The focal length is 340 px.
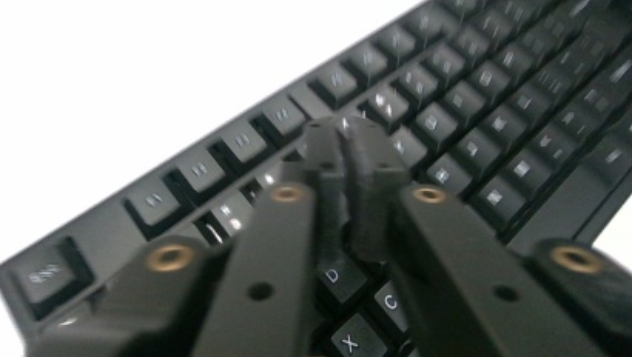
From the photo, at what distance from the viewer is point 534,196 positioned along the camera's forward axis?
0.129 metres

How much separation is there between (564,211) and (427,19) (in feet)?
0.342

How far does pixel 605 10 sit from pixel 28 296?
280 mm

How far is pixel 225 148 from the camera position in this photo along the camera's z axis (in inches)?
4.97

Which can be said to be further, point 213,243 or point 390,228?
point 213,243

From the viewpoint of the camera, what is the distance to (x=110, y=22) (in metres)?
0.175

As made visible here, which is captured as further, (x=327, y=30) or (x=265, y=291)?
(x=327, y=30)

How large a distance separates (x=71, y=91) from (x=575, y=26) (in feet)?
0.816

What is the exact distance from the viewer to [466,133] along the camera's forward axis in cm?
14.1

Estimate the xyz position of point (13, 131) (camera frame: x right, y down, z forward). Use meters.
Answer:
(-0.132, -0.020, 0.144)

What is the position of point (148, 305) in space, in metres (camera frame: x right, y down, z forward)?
(-0.026, 0.020, 0.053)

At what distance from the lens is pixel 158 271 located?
2.33 inches

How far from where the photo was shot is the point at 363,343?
0.336 feet

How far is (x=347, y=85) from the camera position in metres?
0.140

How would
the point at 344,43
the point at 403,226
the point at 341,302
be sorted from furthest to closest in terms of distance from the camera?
the point at 344,43, the point at 341,302, the point at 403,226

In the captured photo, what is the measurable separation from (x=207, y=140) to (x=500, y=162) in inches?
4.61

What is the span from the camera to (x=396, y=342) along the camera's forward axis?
0.105 m

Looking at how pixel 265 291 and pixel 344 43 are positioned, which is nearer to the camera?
pixel 265 291

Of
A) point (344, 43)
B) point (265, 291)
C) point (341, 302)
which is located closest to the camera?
point (265, 291)

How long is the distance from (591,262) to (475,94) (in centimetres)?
10.1

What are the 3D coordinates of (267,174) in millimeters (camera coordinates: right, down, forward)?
(-18, -1, 122)

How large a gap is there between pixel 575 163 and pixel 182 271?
0.513 ft

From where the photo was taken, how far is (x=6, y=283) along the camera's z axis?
104 millimetres
